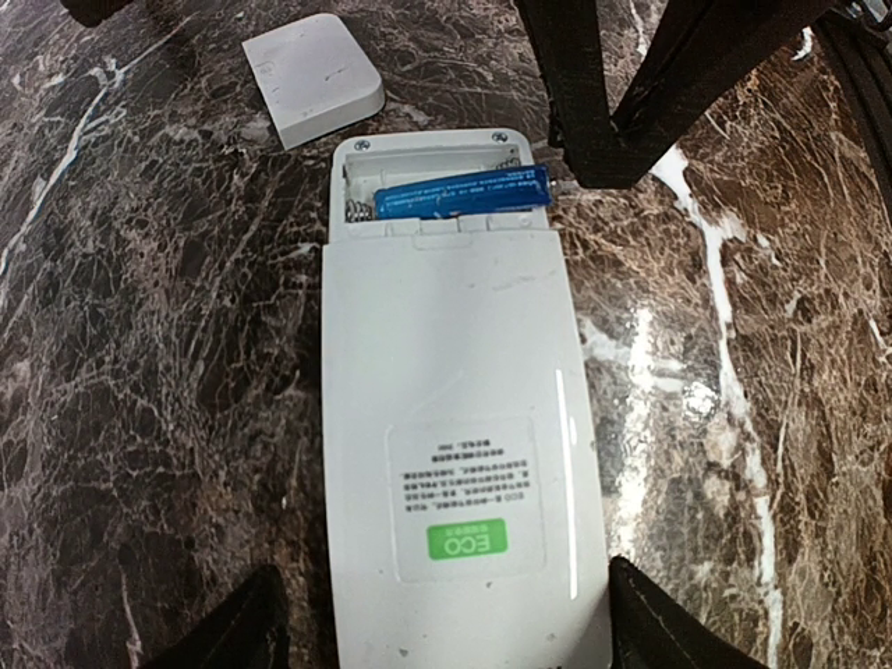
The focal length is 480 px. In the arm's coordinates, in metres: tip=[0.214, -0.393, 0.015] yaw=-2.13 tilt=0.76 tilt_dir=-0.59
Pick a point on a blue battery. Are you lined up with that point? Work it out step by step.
Blue battery: at (516, 188)
Spot straight below the gripper: (445, 589)
Gap right in the picture ~ 0.017 m
Gap up in the picture ~ 0.085 m
Picture right, in the arm's axes = (cos(yaw), sin(yaw)) = (cos(-2.13), sin(-2.13)) = (-0.531, -0.848)
Picture up, in the arm's axes = (-sin(yaw), cos(yaw)) = (0.848, -0.531)
Move = gap right * picture right + gap up * picture up = 0.017 * (-0.531, -0.848) + 0.085 * (0.848, -0.531) = (0.063, -0.060) m
Target = tip + move = (0.214, -0.393) + (0.063, -0.060) = (0.277, -0.453) m
Length of the move = sqrt(0.063**2 + (-0.060)**2) = 0.087 m
Lined up (within 0.02 m)? 0.087 >= 0.02, so no
